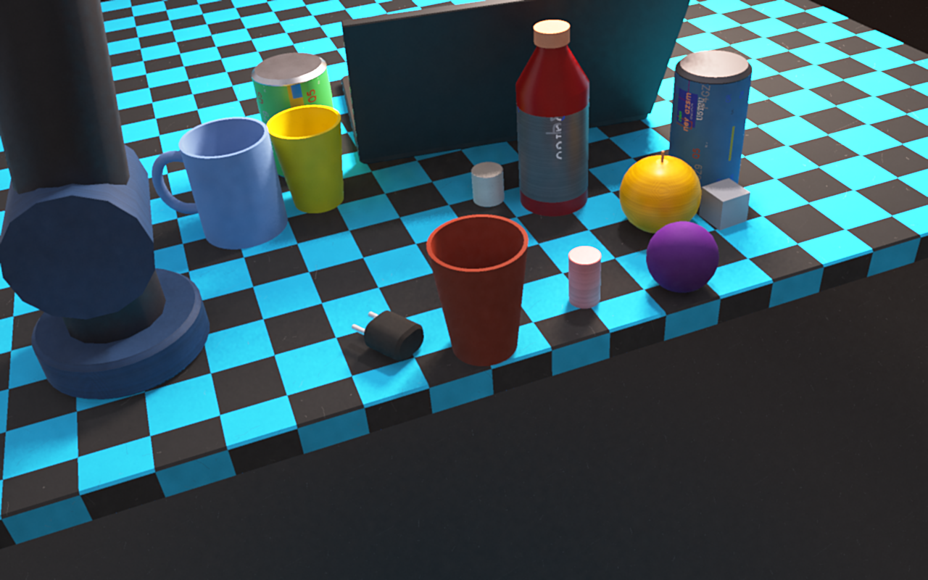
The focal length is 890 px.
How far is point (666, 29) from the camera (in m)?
0.84
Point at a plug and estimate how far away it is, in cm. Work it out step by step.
Pixel: (392, 335)
Edges: (368, 323), (419, 347)
Span in pixels = √((419 − 368)² + (347 − 323)²) = 56 px
Physical span ≈ 4.2 cm
Distance from the camera = focal length × physical span ÷ span in pixels = 890 × 4.2 ÷ 56 = 66.8 cm
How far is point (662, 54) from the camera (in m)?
0.88
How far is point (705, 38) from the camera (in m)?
1.14
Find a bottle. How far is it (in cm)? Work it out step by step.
Pixel: (552, 125)
Edges: (552, 20), (552, 215)
Span in pixels = 215 − 20 = 195 px
Physical span ≈ 17.4 cm
Distance from the camera = focal length × physical span ÷ span in pixels = 890 × 17.4 ÷ 195 = 79.4 cm
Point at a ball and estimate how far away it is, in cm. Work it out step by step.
Pixel: (682, 257)
Edges: (646, 257), (718, 257)
Span in pixels = 718 − 646 = 72 px
Physical span ≈ 5.5 cm
Distance from the camera = focal length × physical span ÷ span in pixels = 890 × 5.5 ÷ 72 = 68.0 cm
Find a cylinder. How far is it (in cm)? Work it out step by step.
Pixel: (584, 277)
Edges: (584, 246), (584, 308)
Span in pixels = 308 − 246 = 62 px
Physical span ≈ 5.0 cm
Distance from the camera = focal length × physical span ÷ span in pixels = 890 × 5.0 ÷ 62 = 71.8 cm
